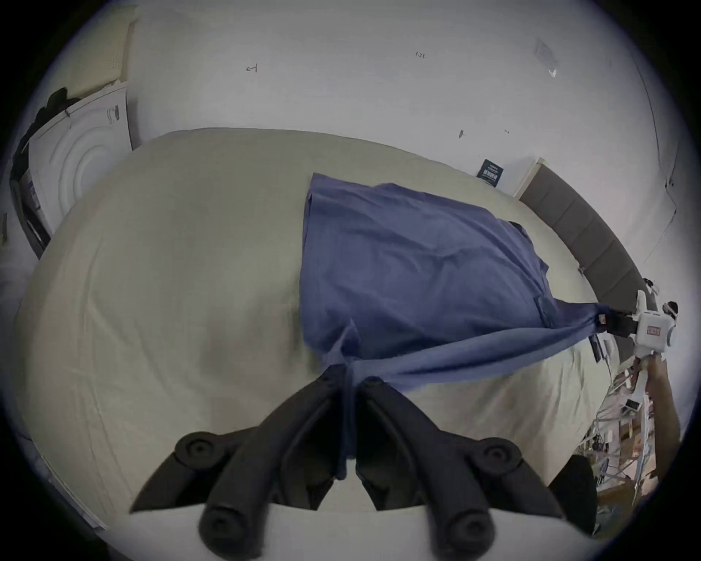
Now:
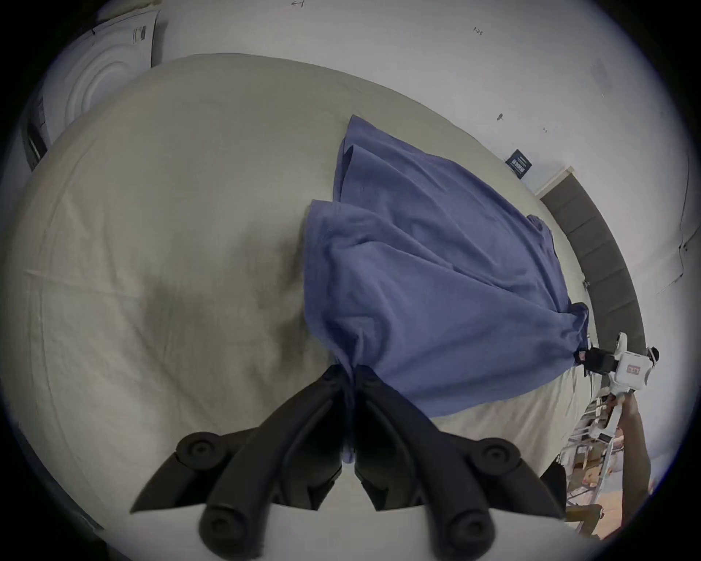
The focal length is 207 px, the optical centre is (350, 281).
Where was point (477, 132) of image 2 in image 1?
[443, 155]
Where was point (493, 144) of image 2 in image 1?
[460, 162]
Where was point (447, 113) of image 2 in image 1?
[411, 145]
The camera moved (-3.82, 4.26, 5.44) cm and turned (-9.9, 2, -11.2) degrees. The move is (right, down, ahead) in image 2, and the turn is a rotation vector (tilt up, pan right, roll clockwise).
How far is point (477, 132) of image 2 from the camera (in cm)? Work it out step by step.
Same point in image 1: (443, 155)
Lens distortion: too large to triangulate
Estimated depth ≈ 69.8 cm
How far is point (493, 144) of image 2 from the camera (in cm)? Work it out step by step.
Same point in image 1: (460, 162)
Lens distortion: too large to triangulate
Estimated depth ≈ 73.3 cm
